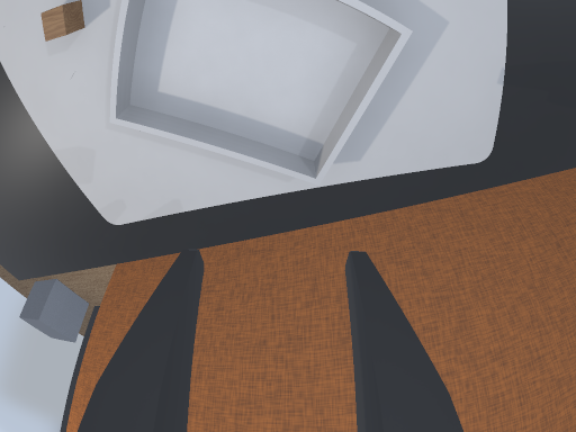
Relative to the camera, the block at [63, 20] sits at a depth of 124mm.
The camera sees the spot at [332, 362] at a depth of 488mm.
Comparing the tray at [252, 75] and the spot at [372, 167], the smaller distance from the camera belongs to the tray at [252, 75].
